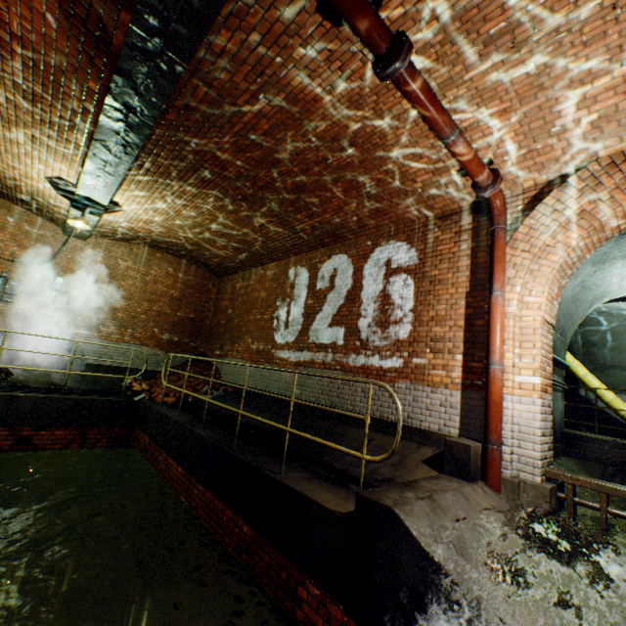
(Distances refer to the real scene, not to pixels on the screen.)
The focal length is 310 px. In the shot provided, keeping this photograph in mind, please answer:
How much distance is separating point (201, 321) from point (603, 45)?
11657 millimetres

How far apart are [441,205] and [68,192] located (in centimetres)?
783

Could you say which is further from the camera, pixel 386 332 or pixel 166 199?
pixel 166 199

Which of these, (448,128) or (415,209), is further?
(415,209)

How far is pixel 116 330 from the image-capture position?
1000cm

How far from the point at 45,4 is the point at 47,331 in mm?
8096

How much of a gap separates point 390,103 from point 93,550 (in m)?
11.0

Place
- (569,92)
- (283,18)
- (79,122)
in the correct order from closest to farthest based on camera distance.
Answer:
(283,18)
(569,92)
(79,122)

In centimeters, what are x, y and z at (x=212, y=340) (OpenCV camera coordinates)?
(-367, 102, 1147)

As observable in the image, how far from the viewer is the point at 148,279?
35.1 feet

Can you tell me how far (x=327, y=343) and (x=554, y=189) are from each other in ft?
15.5

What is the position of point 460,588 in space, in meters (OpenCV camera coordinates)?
(1.02, 1.91, 2.17)

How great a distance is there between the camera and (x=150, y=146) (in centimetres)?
498

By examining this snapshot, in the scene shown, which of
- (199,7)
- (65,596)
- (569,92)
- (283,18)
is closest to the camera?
(199,7)

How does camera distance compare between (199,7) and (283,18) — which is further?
(283,18)

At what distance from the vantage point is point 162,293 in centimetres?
1098

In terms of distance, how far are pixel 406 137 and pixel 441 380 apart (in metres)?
3.67

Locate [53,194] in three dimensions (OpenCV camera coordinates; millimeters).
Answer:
(-6022, -2756, 7258)

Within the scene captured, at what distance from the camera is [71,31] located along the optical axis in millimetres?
3393

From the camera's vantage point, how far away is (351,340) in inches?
257

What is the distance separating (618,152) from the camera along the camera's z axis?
387 centimetres

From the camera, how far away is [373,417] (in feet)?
18.4

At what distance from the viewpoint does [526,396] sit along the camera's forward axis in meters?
4.14
